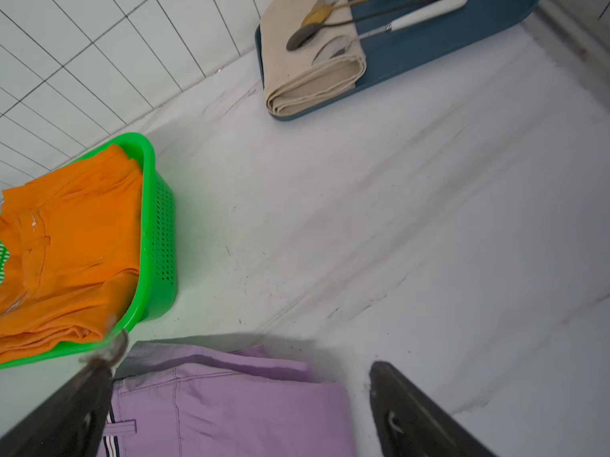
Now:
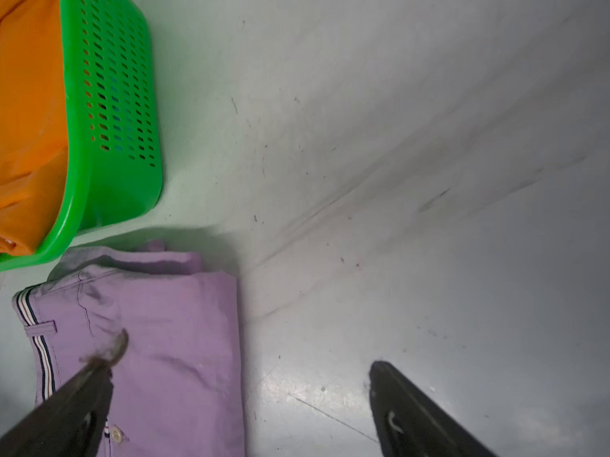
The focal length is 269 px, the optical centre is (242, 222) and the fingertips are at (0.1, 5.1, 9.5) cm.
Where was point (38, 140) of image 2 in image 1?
[98, 264]
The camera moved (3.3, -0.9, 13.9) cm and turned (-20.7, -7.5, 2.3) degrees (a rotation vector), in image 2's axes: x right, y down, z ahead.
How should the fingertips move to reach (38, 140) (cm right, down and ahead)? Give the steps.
Same point in image 1: (98, 264)
Lens distortion: small
Without the rotation = (98, 264) rotated by (20.7, 7.5, -2.3) degrees = (140, 171)
Disparity in x = 140 - 38 = 102 px
Pixels from centre = 140 - 242 = -102 px
Depth = (focal length * move right - pixels from centre * move ahead) / disparity = (269 * 3.3 - (-102) * 13.9) / 102 = (887.7 - (-1417.8)) / 102 = 2305.5 / 102 = 22.6 cm
Right of the camera ~ -17.2 cm
Down from the camera ~ -6.5 cm
From the fingertips = (right, down, depth) - fingertips = (-17.2, -6.5, 22.6) - (0.1, 5.1, 9.5) = (-17.3, -11.6, 13.1) cm
Would the fingertips close on that exact spot? no
